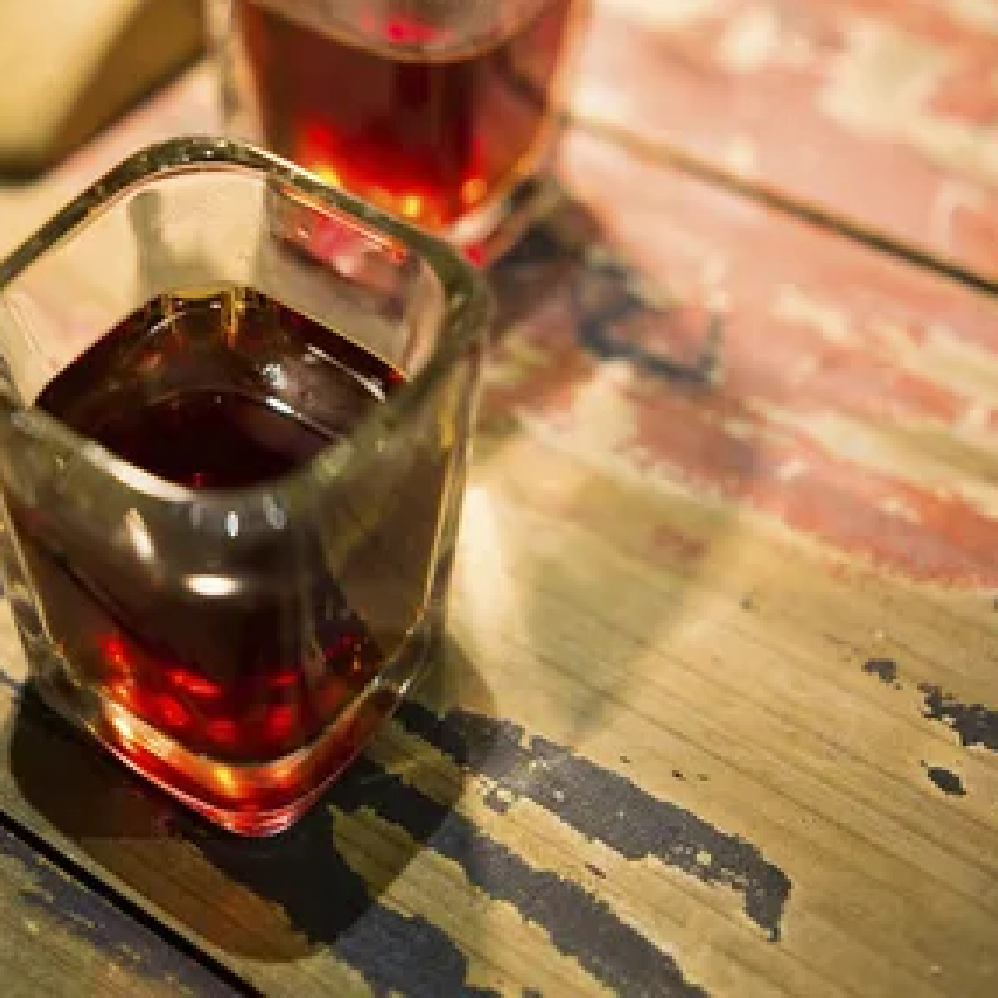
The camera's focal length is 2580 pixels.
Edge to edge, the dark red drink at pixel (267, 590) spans 45 millimetres.
